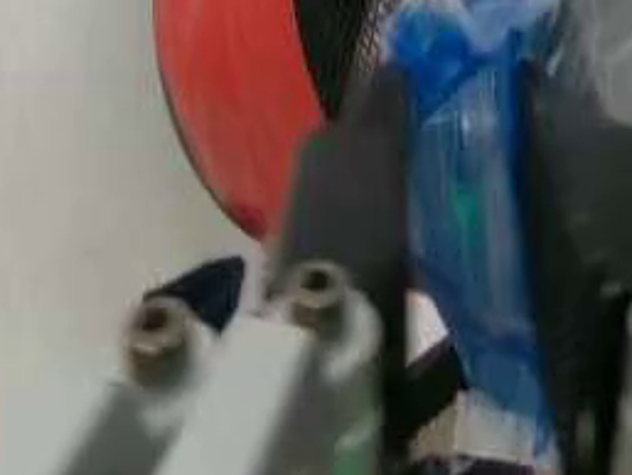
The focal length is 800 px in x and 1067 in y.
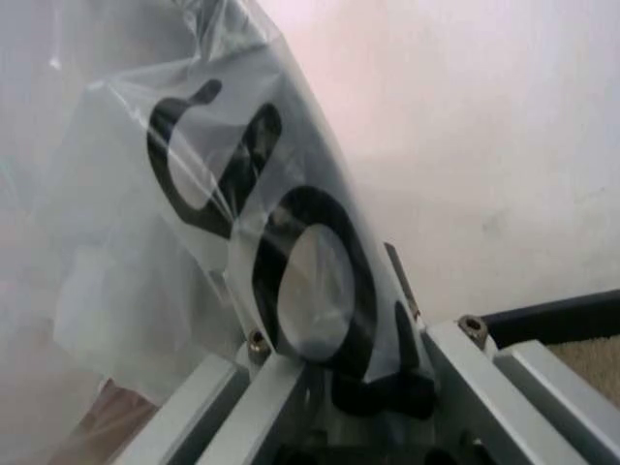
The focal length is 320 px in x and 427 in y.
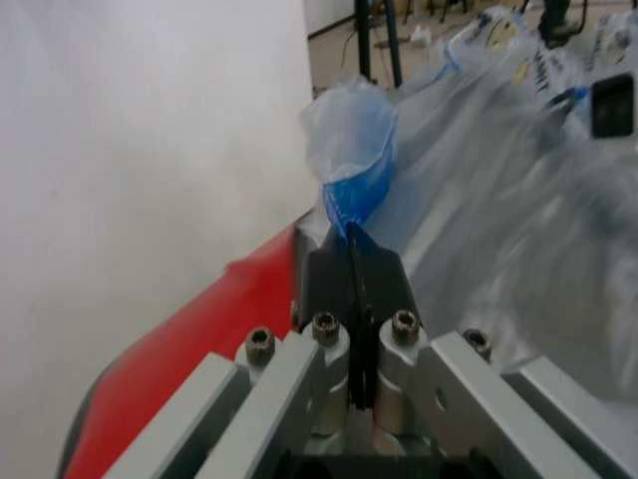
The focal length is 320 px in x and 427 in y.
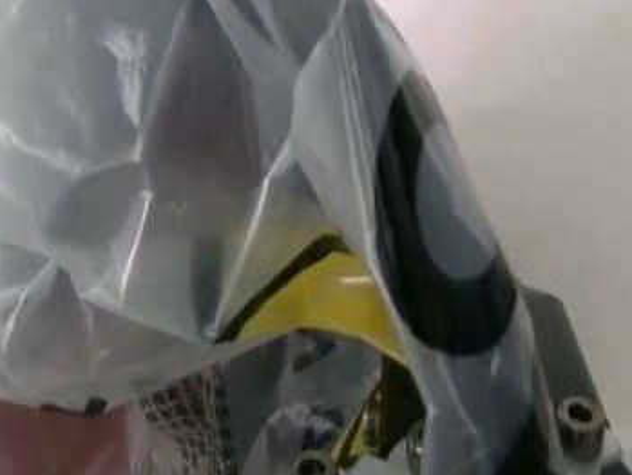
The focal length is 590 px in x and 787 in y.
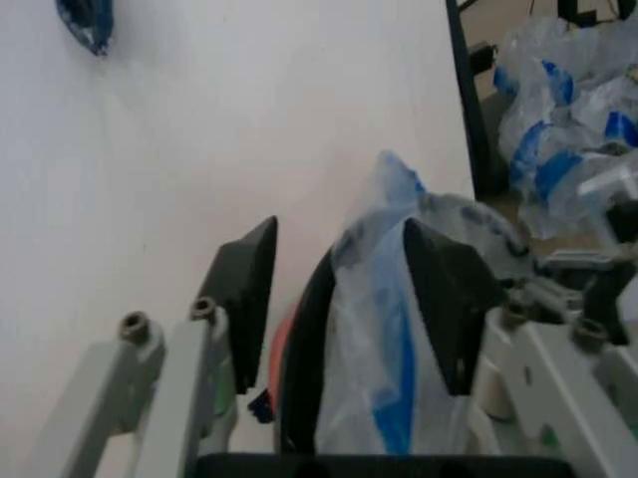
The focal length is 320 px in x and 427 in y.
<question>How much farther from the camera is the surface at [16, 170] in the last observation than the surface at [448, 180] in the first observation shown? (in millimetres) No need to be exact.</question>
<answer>176 millimeters</answer>
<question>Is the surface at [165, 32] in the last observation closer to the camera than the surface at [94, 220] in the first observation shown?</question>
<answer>Yes</answer>
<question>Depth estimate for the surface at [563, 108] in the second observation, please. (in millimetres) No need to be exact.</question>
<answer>Roughly 319 millimeters</answer>
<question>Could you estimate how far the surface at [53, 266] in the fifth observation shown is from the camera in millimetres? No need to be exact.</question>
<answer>Roughly 338 millimeters</answer>
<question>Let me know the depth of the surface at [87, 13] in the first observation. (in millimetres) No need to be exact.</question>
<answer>Roughly 420 millimeters</answer>
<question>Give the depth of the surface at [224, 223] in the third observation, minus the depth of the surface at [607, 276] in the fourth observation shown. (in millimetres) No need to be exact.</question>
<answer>213 millimeters</answer>
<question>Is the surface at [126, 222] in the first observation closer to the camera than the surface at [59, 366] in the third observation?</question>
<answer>No</answer>
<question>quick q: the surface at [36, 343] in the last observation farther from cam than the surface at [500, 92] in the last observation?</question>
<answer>No</answer>
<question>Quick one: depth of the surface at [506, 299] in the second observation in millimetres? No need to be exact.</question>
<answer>Roughly 406 millimeters</answer>
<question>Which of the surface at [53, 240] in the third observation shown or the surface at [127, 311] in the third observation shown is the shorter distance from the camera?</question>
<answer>The surface at [53, 240] in the third observation shown</answer>
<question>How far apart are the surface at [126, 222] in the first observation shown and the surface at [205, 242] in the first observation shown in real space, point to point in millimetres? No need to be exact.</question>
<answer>Roughly 52 millimeters</answer>
